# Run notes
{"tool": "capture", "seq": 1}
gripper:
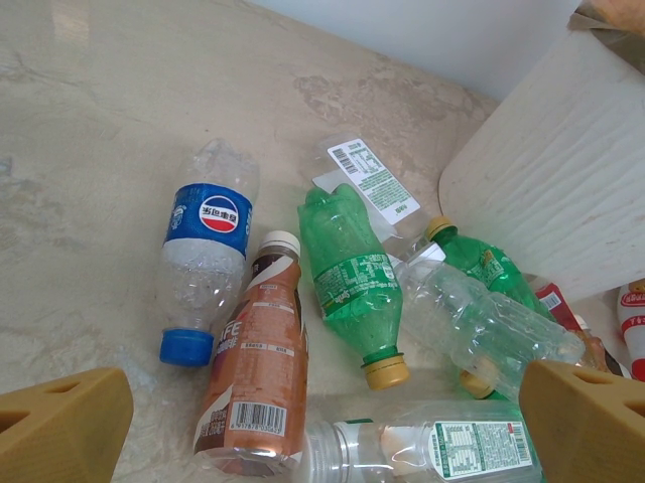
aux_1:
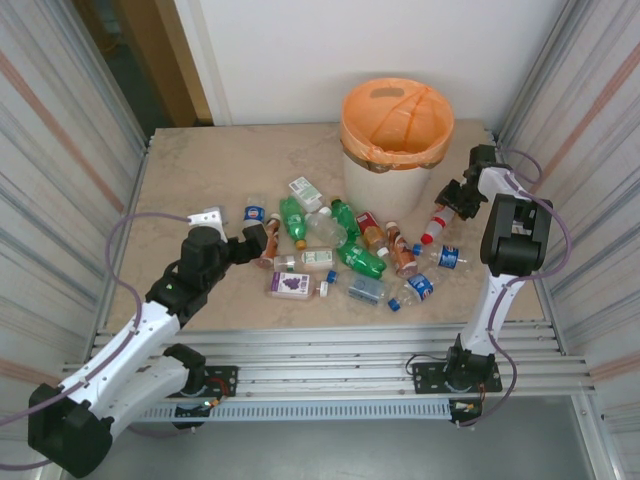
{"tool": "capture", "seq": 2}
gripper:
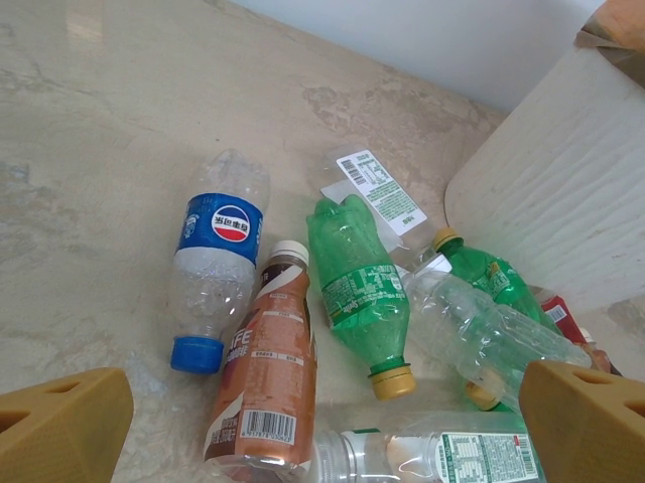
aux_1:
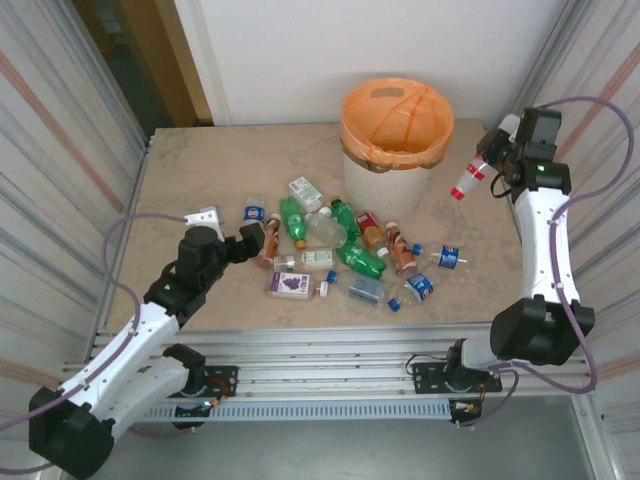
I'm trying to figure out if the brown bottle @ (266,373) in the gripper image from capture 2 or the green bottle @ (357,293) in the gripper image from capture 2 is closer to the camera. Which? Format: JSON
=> {"answer": "brown bottle"}
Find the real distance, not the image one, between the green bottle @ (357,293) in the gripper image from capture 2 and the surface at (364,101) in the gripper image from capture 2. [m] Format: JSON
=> {"answer_m": 0.329}
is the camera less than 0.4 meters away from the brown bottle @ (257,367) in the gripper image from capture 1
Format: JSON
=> {"answer": true}
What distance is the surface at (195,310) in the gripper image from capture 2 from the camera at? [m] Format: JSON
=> {"answer_m": 0.244}
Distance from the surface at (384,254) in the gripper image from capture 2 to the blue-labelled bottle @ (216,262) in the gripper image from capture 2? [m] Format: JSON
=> {"answer_m": 0.129}
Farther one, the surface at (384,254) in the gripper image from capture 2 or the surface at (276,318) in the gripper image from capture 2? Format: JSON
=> {"answer": "surface at (384,254) in the gripper image from capture 2"}
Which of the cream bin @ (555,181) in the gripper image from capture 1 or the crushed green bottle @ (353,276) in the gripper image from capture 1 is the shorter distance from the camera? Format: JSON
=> {"answer": "crushed green bottle"}
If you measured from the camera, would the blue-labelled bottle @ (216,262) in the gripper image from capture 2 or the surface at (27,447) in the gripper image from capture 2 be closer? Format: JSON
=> {"answer": "surface at (27,447) in the gripper image from capture 2"}
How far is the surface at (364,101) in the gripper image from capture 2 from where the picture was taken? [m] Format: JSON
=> {"answer_m": 0.523}
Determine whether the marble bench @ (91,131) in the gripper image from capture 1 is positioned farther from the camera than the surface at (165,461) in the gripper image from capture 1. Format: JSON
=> {"answer": true}
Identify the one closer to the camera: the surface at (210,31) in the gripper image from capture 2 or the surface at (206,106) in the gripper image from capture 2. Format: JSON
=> {"answer": "surface at (206,106) in the gripper image from capture 2"}
